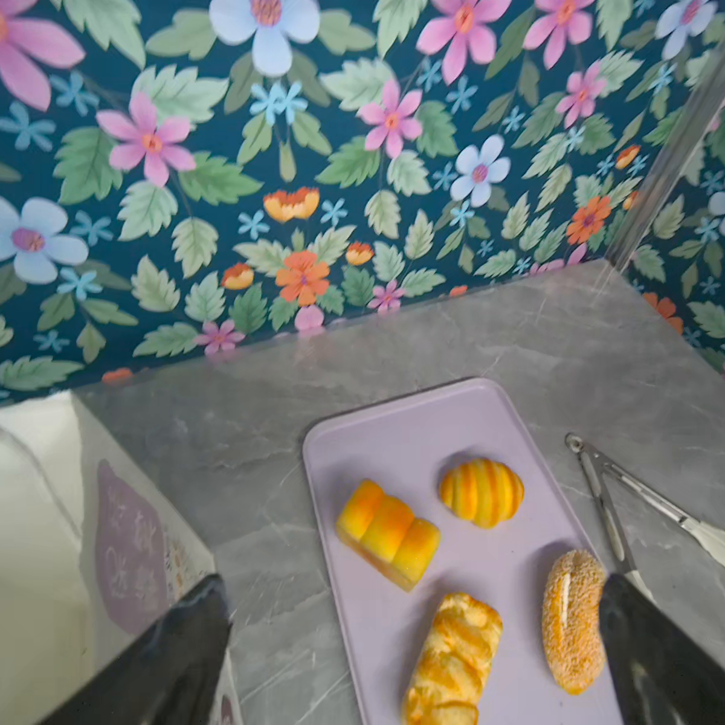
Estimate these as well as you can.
If the photo were rotated 180 degrees, which side of the seeded roll at pixel (x=571, y=617) would the blocky loaf be on, left or right? Right.
To get rid of the ridged bun with a single half-width crop, which side should I cut away, right or left? Right.
In the camera's view, would moving the gripper a little to the left bring it sideways nearer to the ridged bun? No.
Does a tool sliding straight from the seeded roll at pixel (x=571, y=617) to the blocky loaf move toward the image's right edge? No.
